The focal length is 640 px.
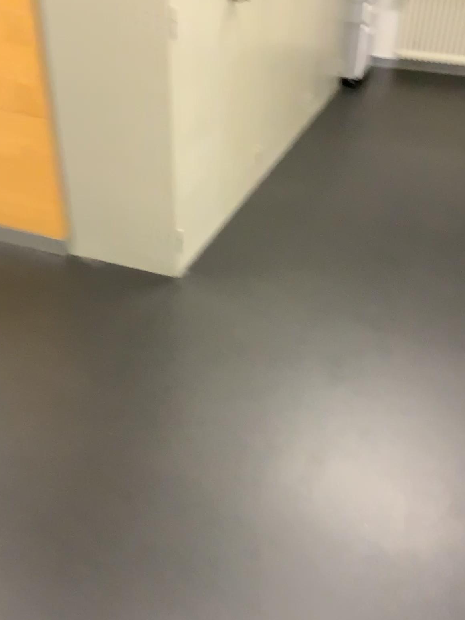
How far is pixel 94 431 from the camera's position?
1883 mm

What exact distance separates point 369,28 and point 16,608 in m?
4.62

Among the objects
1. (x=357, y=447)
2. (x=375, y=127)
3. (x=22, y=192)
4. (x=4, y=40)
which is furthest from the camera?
(x=375, y=127)

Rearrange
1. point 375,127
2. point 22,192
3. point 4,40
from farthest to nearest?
point 375,127 → point 22,192 → point 4,40

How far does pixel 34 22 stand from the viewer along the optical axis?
2199 mm

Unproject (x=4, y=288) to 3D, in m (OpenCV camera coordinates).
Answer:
(-0.89, -0.08, 2.52)

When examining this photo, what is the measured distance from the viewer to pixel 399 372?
215 centimetres

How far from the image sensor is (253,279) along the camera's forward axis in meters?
2.60

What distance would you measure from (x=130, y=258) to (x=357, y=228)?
110cm

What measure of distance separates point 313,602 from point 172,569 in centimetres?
33

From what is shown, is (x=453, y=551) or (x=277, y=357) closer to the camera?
(x=453, y=551)

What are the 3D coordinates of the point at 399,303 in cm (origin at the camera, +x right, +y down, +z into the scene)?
(66, -3, 250)

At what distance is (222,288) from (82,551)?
1.23 m

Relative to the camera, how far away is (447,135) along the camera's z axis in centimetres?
416

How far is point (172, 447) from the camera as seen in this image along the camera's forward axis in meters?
1.84

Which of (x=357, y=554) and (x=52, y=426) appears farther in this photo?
(x=52, y=426)

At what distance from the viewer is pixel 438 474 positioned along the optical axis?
1785mm

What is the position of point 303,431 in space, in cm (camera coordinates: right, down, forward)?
(21, 36, 191)

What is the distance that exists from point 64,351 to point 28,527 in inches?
28.1

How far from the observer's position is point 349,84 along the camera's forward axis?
16.1 feet

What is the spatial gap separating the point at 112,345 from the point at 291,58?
1.90 metres

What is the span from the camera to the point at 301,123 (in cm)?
386

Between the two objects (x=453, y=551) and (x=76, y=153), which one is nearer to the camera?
(x=453, y=551)
